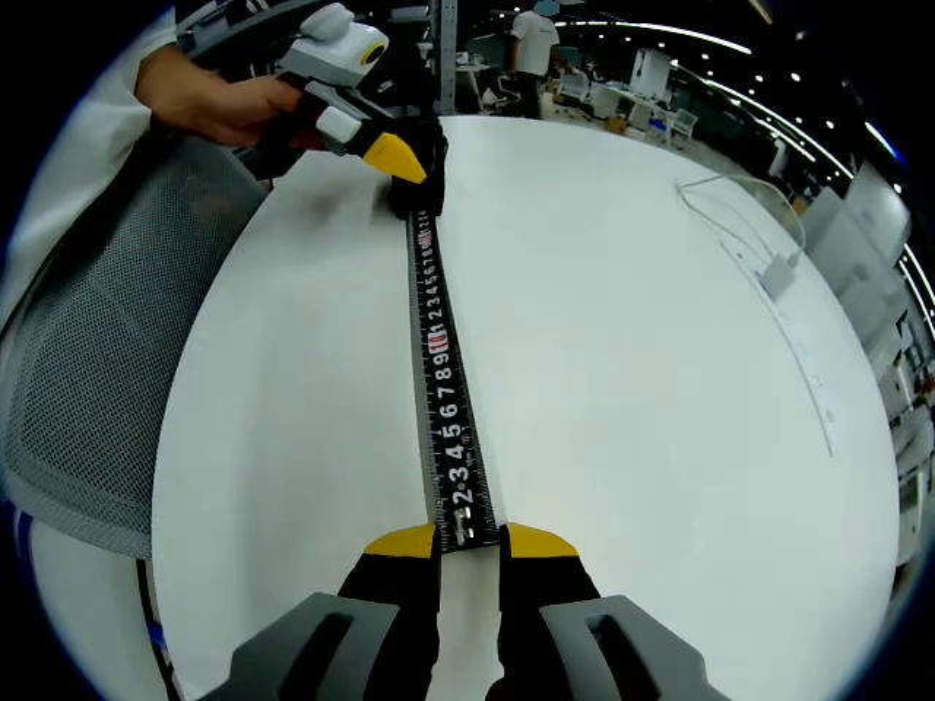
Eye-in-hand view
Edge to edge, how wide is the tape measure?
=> 2.5 cm
